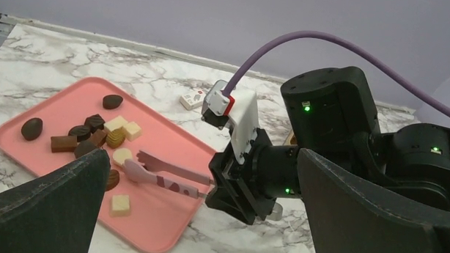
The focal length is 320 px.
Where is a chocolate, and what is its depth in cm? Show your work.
Location: (32, 126)
Endpoints: (24, 137), (41, 120)
Apparent size = sqrt((41 - 24)**2 + (137 - 120)**2) = 24 px
True size ~ 3.4 cm
Depth = focal length * true size / apparent size = 320 * 3.4 / 24 = 45.3 cm
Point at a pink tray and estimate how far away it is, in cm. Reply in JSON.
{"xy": [163, 210], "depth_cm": 46.7}
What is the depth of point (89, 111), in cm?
54.7
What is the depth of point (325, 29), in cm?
77.9
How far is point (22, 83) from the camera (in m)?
0.542
